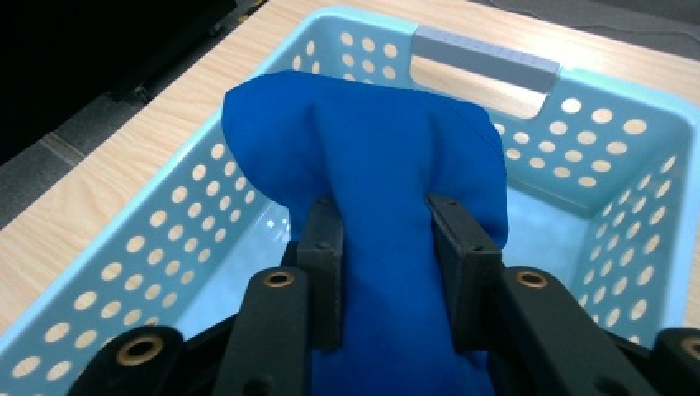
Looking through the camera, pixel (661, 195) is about 15.5 cm away.
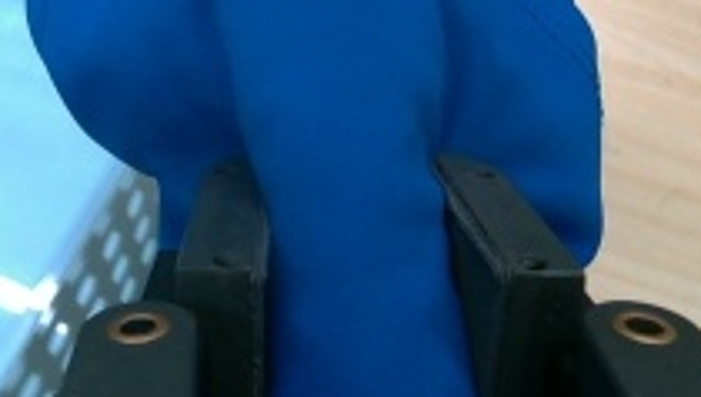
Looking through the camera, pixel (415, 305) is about 7.8 cm away.
